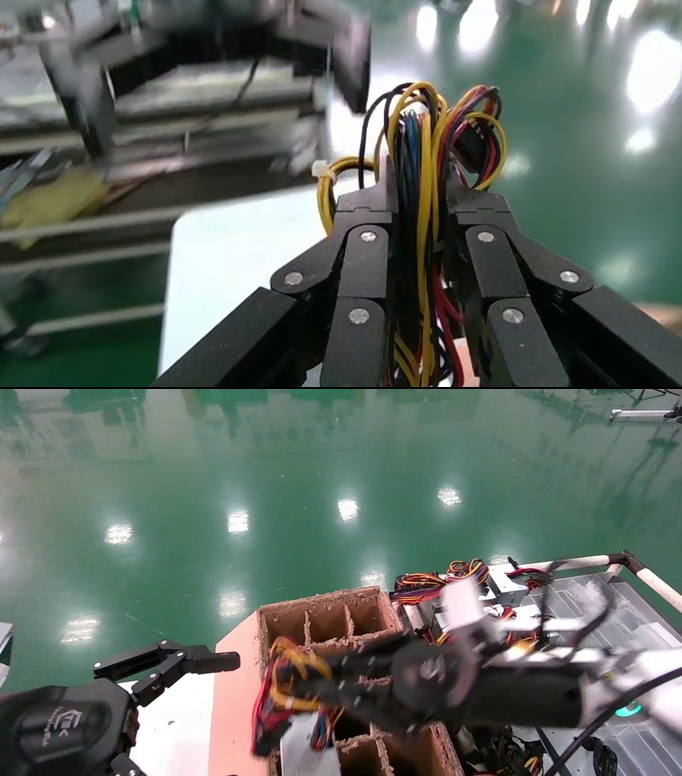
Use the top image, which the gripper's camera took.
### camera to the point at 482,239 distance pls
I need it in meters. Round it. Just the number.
0.11

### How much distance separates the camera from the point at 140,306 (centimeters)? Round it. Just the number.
197

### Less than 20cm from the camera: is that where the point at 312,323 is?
Yes

